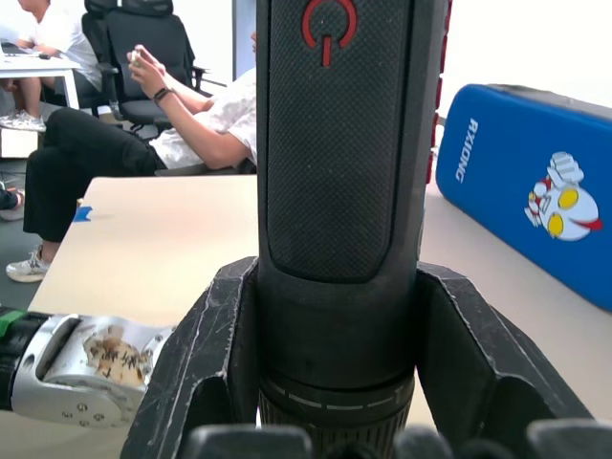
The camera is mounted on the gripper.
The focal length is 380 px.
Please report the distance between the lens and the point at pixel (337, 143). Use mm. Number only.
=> 63
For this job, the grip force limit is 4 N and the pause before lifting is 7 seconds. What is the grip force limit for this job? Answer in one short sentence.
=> The grip force limit is 4 N.
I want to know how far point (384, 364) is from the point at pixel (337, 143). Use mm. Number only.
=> 46
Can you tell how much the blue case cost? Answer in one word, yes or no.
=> No
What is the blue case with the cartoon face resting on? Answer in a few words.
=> On the light-coloured table
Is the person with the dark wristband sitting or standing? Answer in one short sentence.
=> The person with the dark wristband is sitting.
